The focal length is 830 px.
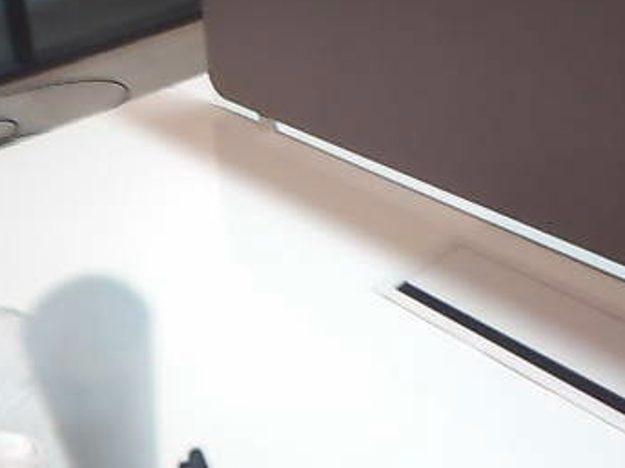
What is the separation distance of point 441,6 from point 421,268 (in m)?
0.23

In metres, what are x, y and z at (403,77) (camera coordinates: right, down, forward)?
(0.086, -0.148, 0.785)

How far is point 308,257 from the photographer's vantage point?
762 millimetres

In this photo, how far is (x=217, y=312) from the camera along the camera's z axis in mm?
696

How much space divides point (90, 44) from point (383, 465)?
287.9 centimetres

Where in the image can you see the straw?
(99,427)

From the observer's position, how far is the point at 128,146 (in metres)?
0.96

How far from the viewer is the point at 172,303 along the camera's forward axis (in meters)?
0.71

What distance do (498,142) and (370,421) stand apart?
11.26 inches

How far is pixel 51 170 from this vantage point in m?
0.91

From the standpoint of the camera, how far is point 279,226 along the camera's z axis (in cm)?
80.8

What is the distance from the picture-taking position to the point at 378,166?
0.90 m

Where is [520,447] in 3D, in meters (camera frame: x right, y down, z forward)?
(0.134, 0.138, 0.574)

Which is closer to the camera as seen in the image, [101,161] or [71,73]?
[101,161]

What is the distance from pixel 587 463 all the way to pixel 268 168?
0.46 metres

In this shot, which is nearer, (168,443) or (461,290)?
(168,443)

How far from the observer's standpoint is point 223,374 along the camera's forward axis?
0.64 m

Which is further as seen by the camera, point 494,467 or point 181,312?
point 181,312
